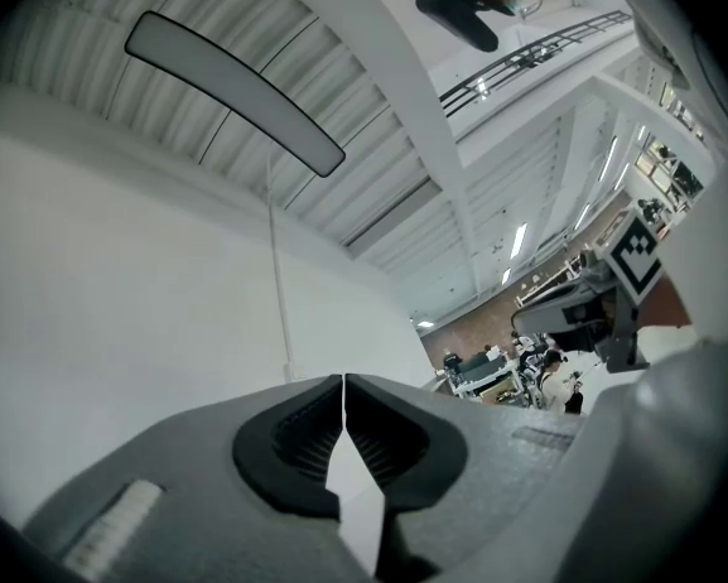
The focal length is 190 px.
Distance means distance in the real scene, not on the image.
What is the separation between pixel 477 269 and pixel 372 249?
3128mm

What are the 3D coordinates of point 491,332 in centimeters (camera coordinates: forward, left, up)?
(527.2, -390.2, -127.7)

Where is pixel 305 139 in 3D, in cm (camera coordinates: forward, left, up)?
(72.0, 26.4, 72.0)

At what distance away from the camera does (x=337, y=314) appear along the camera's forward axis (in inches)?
47.80

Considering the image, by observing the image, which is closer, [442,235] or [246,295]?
[246,295]

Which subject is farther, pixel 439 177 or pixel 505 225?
pixel 505 225

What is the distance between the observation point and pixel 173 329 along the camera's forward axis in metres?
0.414

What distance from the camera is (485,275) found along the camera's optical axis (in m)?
4.621

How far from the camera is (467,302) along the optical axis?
5835 millimetres

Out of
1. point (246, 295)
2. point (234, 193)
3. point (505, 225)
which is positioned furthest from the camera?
point (505, 225)

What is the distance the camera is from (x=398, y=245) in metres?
2.367

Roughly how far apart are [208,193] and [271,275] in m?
0.602

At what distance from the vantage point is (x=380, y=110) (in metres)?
0.975

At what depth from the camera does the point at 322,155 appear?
821 millimetres

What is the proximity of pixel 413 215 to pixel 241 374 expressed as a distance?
1.770m

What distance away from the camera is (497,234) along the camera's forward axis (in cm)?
312.3

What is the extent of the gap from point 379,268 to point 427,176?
1361 mm

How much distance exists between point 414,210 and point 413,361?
58.08 inches

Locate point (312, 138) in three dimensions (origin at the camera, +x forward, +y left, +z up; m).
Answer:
(0.726, 0.234, 0.729)

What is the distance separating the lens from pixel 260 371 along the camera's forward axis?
23.88 inches

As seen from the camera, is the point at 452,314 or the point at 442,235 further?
the point at 452,314

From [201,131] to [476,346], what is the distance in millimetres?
6901

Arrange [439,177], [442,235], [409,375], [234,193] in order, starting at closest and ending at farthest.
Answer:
1. [234,193]
2. [439,177]
3. [409,375]
4. [442,235]
